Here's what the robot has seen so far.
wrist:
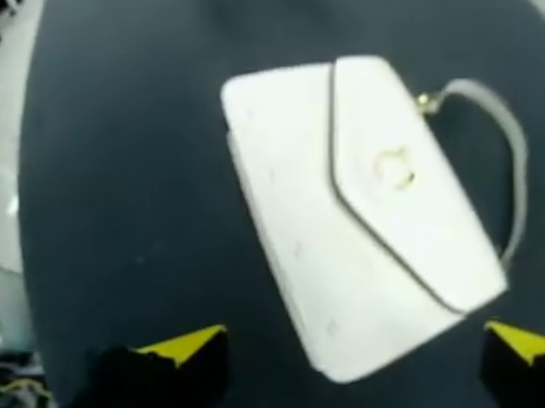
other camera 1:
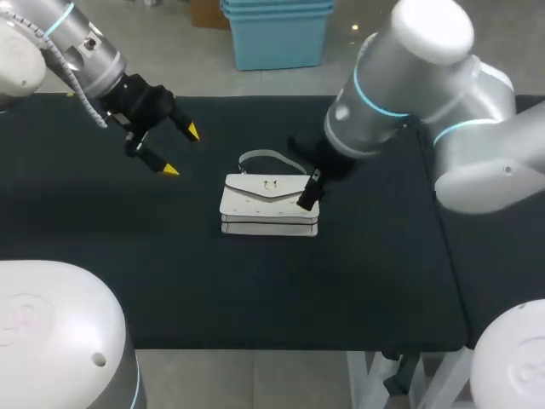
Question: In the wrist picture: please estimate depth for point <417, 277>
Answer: 7.1 inches.

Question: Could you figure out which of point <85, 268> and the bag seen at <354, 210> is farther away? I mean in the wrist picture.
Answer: Point <85, 268>.

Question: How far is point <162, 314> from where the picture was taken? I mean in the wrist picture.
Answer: 9.5 inches.

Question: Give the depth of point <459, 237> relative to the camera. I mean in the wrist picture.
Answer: 7.4 inches.

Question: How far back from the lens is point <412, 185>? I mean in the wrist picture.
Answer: 7.9 inches.

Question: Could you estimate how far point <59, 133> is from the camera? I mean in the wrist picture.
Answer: 11.9 inches.

